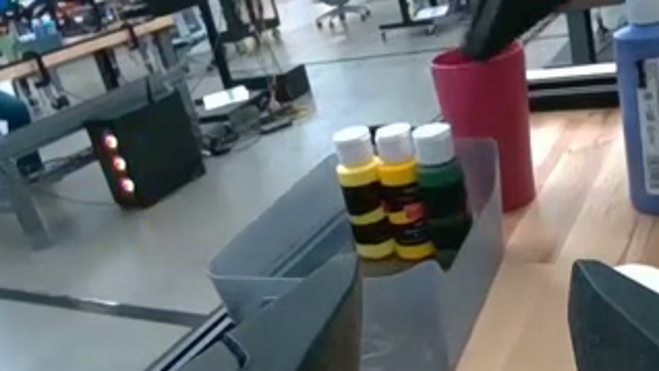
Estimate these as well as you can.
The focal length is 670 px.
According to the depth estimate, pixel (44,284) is 2.952 m from the camera.
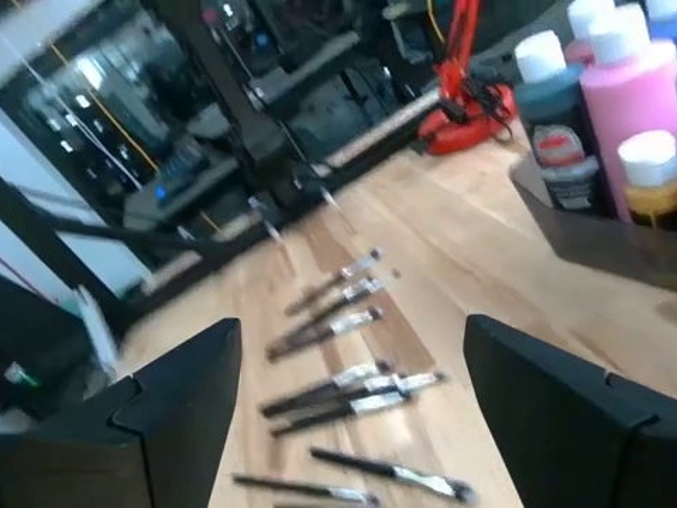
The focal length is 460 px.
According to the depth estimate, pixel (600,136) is 0.308 m from the camera.
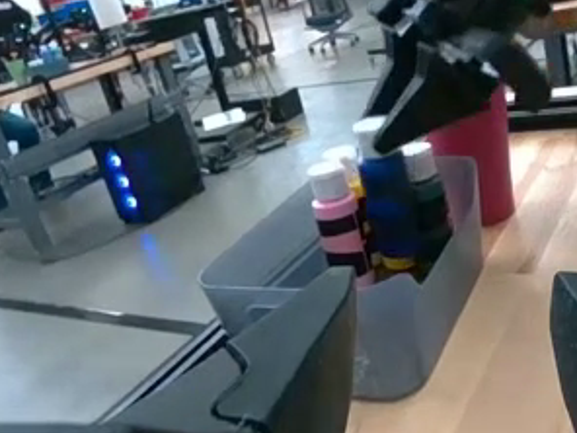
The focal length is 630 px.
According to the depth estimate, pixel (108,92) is 3.711 m from the camera.
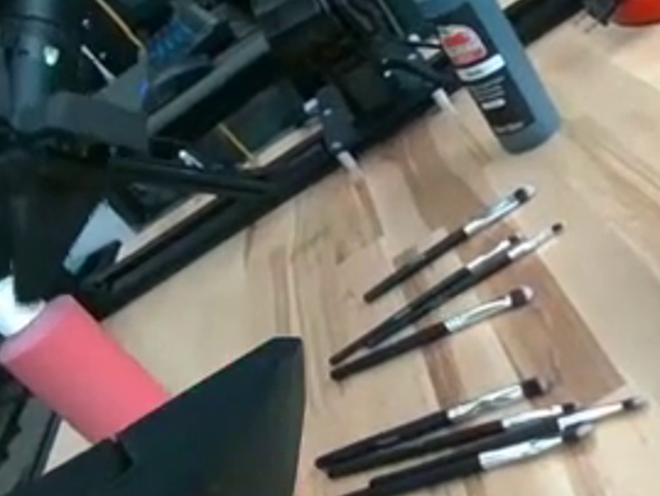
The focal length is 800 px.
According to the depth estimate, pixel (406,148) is 0.711 m from the camera.
